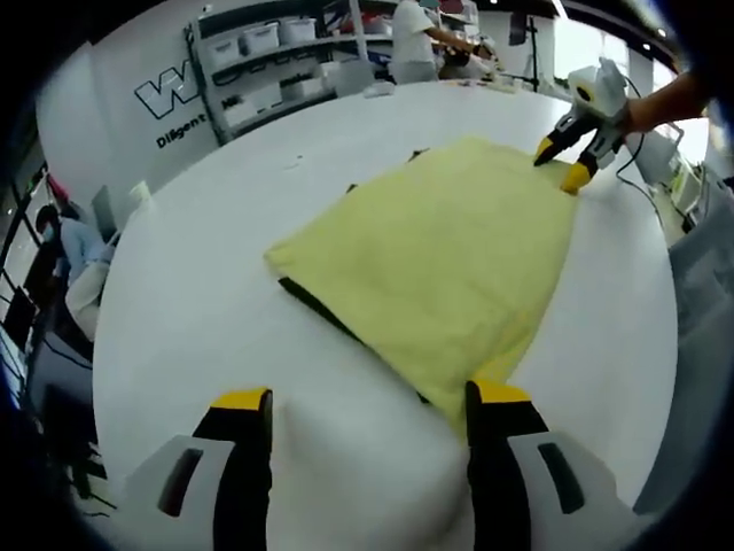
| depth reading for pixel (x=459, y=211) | 20.9 centimeters |
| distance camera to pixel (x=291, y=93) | 179.1 centimeters |
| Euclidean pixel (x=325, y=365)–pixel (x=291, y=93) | 256.2 centimeters |
